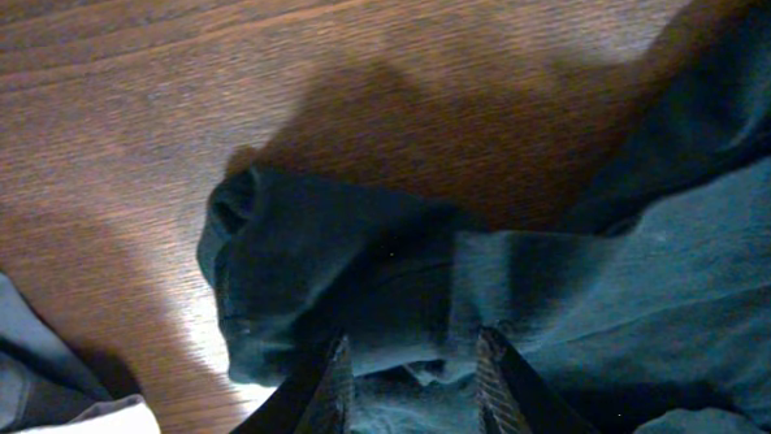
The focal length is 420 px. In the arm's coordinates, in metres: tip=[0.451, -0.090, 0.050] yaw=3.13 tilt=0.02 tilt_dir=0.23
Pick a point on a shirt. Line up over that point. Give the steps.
Shirt: pixel (389, 278)
Where the gripper would land: (417, 253)
Offset right in the image ≈ -0.009 m
Offset up in the image ≈ -0.007 m
Image right, in the arm's axes = (cos(yaw), sin(yaw)) = (cos(3.13), sin(3.13)) = (-1.000, 0.012)
Image up, in the arm's axes = (-sin(yaw), cos(yaw)) = (-0.012, -1.000)
Move = offset right × image right + offset up × image up = -0.009 × (-1.000, 0.012) + (-0.007) × (-0.012, -1.000) = (0.009, 0.007) m
New position = tip + move = (0.451, -0.090) + (0.009, 0.007) = (0.460, -0.083) m
Distance to move = √(0.009² + 0.007²) = 0.011 m
Lined up before the move (within 0.02 m)? 0.011 < 0.02, so yes
